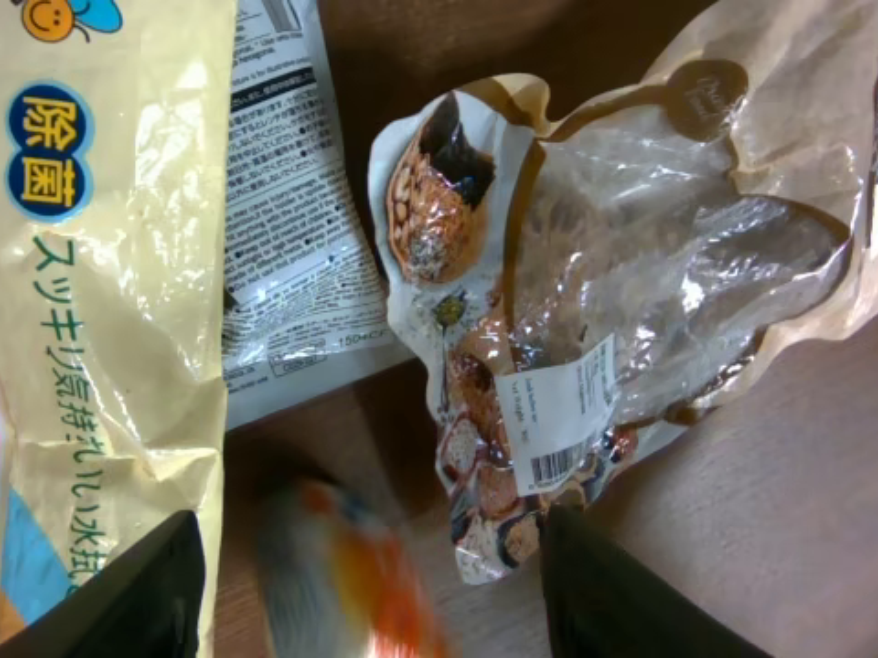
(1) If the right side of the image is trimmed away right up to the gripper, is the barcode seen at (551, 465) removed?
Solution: yes
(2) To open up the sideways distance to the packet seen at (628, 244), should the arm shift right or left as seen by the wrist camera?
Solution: left
